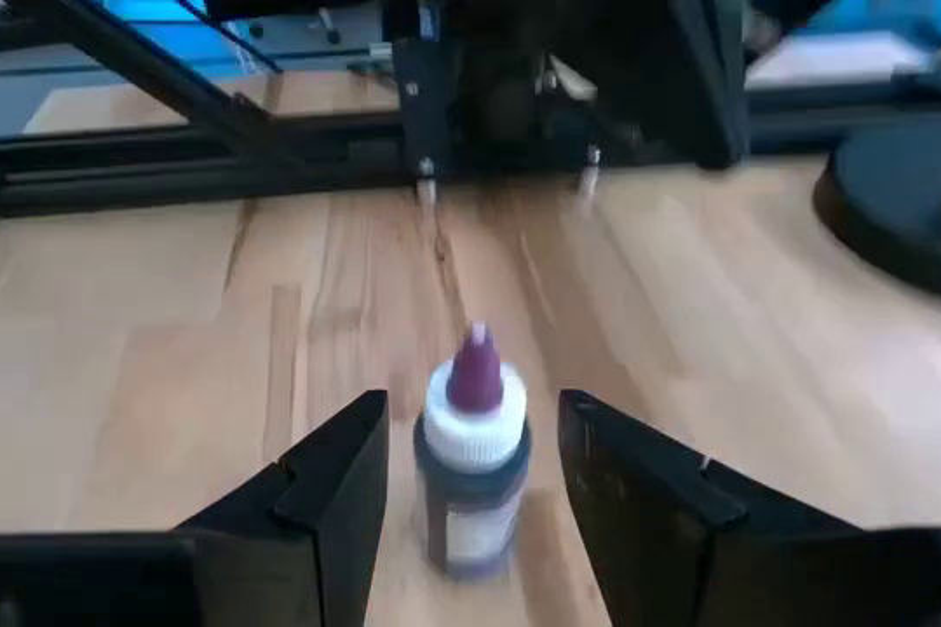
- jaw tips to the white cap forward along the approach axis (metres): 0.028
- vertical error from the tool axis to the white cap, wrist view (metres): down: 0.024
